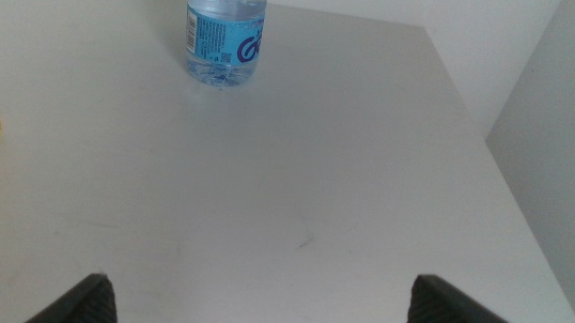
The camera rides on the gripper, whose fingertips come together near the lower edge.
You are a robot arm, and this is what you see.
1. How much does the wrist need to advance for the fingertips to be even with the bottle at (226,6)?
approx. 0.299 m
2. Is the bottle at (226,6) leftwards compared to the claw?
yes
